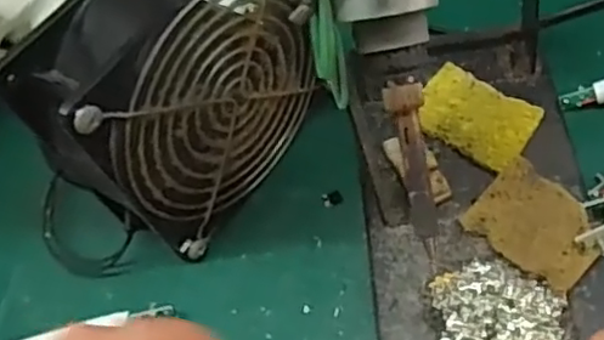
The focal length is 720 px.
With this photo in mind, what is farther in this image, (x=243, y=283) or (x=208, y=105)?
(x=243, y=283)

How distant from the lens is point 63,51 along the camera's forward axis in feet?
0.917

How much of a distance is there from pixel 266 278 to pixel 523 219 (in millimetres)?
118

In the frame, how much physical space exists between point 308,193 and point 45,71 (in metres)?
0.128

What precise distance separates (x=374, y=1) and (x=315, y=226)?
0.164m

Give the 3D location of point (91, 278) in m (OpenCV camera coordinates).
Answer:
(-0.091, 0.048, 0.358)

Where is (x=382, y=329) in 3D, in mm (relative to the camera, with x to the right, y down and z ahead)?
(34, 66, 304)

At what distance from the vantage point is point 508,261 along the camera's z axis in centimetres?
29.8

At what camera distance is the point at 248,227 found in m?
0.353

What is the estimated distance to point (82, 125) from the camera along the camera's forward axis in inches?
10.03

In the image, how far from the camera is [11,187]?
38.0cm

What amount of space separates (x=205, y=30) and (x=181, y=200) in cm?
7.6

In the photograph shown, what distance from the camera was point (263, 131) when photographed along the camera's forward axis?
0.342 meters

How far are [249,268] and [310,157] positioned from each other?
0.059 metres

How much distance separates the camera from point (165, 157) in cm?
29.5

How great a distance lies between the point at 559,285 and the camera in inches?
11.20

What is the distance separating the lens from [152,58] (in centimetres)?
26.5

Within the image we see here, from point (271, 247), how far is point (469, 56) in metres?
0.135

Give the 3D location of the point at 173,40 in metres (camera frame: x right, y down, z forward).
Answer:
(-0.044, -0.046, 0.268)
